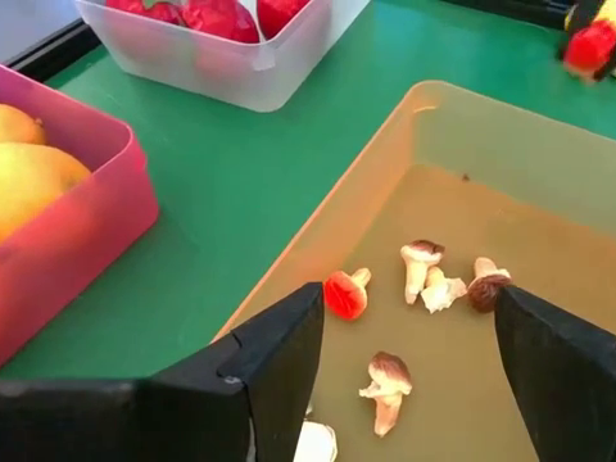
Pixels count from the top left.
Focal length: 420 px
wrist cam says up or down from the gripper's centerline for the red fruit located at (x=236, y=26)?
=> up
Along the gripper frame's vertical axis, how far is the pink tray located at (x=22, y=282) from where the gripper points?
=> 4.2 cm down
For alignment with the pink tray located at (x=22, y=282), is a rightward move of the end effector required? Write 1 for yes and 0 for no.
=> 0
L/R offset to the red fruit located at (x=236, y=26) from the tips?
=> 11.7 cm left
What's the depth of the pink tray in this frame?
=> around 21.5 cm
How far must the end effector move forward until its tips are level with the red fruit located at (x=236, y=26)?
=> around 27.7 cm
